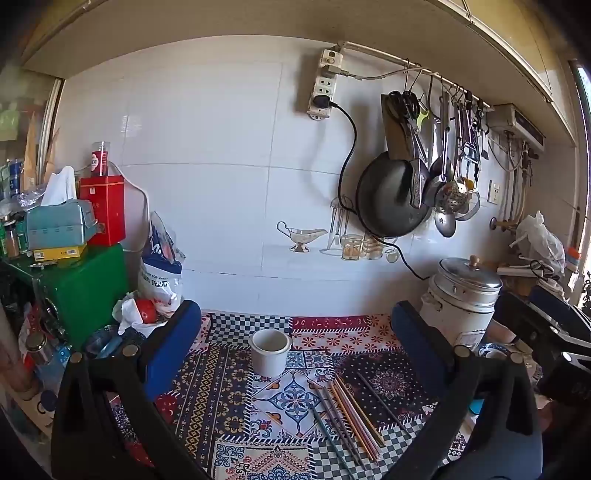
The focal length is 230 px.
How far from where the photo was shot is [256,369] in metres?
0.47

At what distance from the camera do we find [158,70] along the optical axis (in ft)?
1.39

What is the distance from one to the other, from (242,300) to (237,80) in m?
0.61

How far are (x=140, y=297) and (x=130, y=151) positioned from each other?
0.41m

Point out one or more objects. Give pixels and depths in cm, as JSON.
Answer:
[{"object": "chopsticks", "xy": [351, 416], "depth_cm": 36.0}, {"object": "cloth", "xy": [222, 399], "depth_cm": 37.8}, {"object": "cooker", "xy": [462, 299], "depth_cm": 46.3}]

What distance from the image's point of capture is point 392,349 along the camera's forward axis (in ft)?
1.92

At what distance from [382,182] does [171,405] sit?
693mm

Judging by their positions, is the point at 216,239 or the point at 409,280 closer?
the point at 216,239

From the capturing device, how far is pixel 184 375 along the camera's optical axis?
0.42 meters

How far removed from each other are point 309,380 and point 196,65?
0.86 metres

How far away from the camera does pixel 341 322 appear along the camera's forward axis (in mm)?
669

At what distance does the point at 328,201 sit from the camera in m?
0.58

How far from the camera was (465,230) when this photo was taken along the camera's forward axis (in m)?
0.65

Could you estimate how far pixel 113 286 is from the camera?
455 mm

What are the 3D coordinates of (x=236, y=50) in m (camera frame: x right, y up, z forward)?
(-0.159, 0.502, 0.439)

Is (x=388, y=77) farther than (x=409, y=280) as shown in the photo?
No

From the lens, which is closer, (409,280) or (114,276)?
(114,276)

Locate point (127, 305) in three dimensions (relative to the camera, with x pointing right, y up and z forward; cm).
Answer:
(-40.0, -16.1, 41.5)
